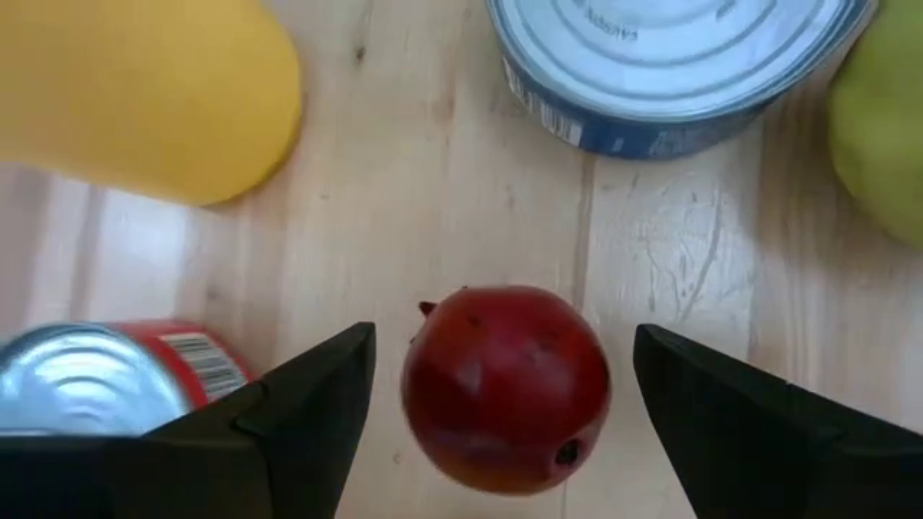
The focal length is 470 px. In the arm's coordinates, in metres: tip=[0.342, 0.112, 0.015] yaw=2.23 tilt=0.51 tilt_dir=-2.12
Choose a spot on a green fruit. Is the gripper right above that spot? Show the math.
Green fruit: pixel (881, 130)
Where the gripper would land: (507, 342)
Offset right in the image ≈ 0.073 m
Offset up in the image ≈ 0.041 m
Image right, in the arm's axes = (cos(yaw), sin(yaw)) = (cos(2.23), sin(2.23)) = (-0.612, 0.790)
Image up, in the arm's axes = (-sin(yaw), cos(yaw)) = (-0.790, -0.612)
Move = offset right × image right + offset up × image up = 0.073 × (-0.612, 0.790) + 0.041 × (-0.790, -0.612) = (-0.077, 0.033) m
Target = tip + move = (0.342, 0.112) + (-0.077, 0.033) = (0.265, 0.145) m
Distance to move = √((-0.077)² + 0.033²) = 0.084 m
Lined up (within 0.02 m)? 0.084 ≥ 0.02, so no
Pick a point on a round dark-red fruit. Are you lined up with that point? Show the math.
Round dark-red fruit: pixel (504, 388)
Where the gripper would land: (507, 342)
Offset right in the image ≈ 0.002 m
Offset up in the image ≈ -0.008 m
Image right, in the arm's axes = (cos(yaw), sin(yaw)) = (cos(2.23), sin(2.23)) = (-0.612, 0.790)
Image up, in the arm's axes = (-sin(yaw), cos(yaw)) = (-0.790, -0.612)
Move = offset right × image right + offset up × image up = 0.002 × (-0.612, 0.790) + (-0.008) × (-0.790, -0.612) = (0.005, 0.006) m
Target = tip + move = (0.342, 0.112) + (0.005, 0.006) = (0.347, 0.118) m
Distance to move = √(0.005² + 0.006²) = 0.008 m
Lined up (within 0.02 m)? 0.008 < 0.02, so yes
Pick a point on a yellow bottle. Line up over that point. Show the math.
Yellow bottle: pixel (144, 94)
Where the gripper would land: (507, 342)
Offset right in the image ≈ -0.077 m
Offset up in the image ≈ 0.054 m
Image right, in the arm's axes = (cos(yaw), sin(yaw)) = (cos(2.23), sin(2.23)) = (-0.612, 0.790)
Image up, in the arm's axes = (-sin(yaw), cos(yaw)) = (-0.790, -0.612)
Move = offset right × image right + offset up × image up = -0.077 × (-0.612, 0.790) + 0.054 × (-0.790, -0.612) = (0.004, -0.094) m
Target = tip + move = (0.342, 0.112) + (0.004, -0.094) = (0.346, 0.018) m
Distance to move = √(0.004² + (-0.094)²) = 0.094 m
Lined up to begin with (within 0.02 m)? 0.094 ≥ 0.02, so no
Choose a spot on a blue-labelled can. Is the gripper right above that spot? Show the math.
Blue-labelled can: pixel (678, 58)
Where the gripper would land: (507, 342)
Offset right in the image ≈ 0.040 m
Offset up in the image ≈ 0.064 m
Image right, in the arm's axes = (cos(yaw), sin(yaw)) = (cos(2.23), sin(2.23)) = (-0.612, 0.790)
Image up, in the arm's axes = (-sin(yaw), cos(yaw)) = (-0.790, -0.612)
Move = offset right × image right + offset up × image up = 0.040 × (-0.612, 0.790) + 0.064 × (-0.790, -0.612) = (-0.075, -0.008) m
Target = tip + move = (0.342, 0.112) + (-0.075, -0.008) = (0.267, 0.104) m
Distance to move = √((-0.075)² + (-0.008)²) = 0.075 m
Lined up (within 0.02 m)? 0.075 ≥ 0.02, so no
